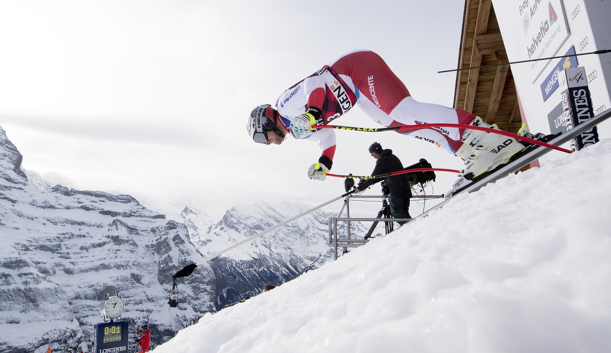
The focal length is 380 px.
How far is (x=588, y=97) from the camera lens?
2.25 meters

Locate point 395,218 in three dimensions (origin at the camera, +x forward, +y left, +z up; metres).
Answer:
(4.49, -1.07, -0.49)

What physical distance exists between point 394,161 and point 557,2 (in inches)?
86.0

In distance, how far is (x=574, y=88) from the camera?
2.29 meters

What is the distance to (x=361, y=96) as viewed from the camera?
3.56m

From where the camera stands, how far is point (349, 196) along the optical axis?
523cm

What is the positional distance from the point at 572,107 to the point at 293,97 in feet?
7.13

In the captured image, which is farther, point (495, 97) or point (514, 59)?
point (495, 97)

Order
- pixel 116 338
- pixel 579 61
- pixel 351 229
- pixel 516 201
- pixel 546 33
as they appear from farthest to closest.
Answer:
pixel 116 338 > pixel 351 229 > pixel 546 33 > pixel 579 61 > pixel 516 201

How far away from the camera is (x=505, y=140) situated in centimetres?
247

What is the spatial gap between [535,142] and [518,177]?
0.77 metres

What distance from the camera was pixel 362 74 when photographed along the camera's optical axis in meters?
3.20

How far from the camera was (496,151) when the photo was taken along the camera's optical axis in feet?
8.27

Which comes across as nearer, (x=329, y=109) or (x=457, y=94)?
(x=329, y=109)

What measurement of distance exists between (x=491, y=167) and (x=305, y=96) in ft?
5.57

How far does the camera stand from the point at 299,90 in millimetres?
3529

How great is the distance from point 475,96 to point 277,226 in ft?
23.5

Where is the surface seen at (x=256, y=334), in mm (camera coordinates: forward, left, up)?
(1146, 147, -477)

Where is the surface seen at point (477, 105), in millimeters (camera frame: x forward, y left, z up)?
(9367, -4249, 1740)

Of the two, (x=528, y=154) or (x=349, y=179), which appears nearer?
(x=528, y=154)

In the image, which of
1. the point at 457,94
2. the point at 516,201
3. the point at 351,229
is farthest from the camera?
the point at 457,94

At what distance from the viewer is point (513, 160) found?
2168 millimetres

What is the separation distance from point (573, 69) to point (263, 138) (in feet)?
8.38
